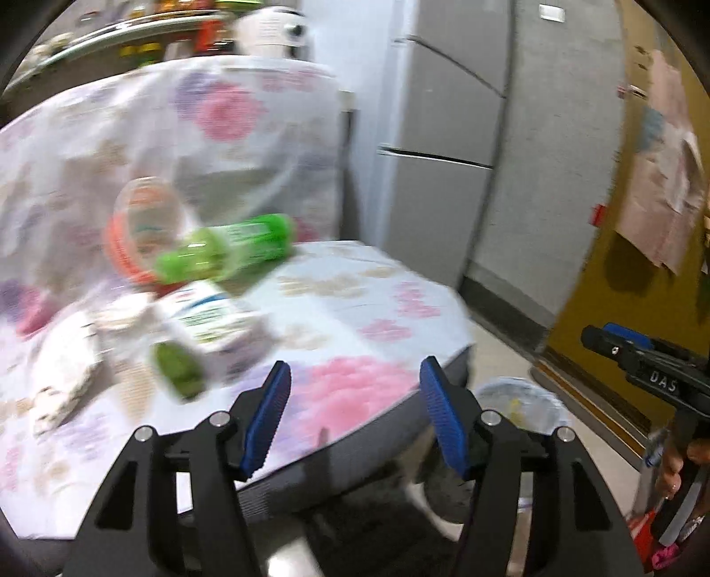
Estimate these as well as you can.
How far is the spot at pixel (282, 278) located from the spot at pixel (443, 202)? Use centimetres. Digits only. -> 54.0
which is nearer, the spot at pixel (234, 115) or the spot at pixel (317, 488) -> spot at pixel (317, 488)
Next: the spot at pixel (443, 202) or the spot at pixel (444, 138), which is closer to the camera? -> spot at pixel (444, 138)
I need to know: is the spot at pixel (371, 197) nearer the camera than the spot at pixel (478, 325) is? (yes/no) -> Yes
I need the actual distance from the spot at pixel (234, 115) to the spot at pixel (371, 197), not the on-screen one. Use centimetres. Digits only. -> 36.5
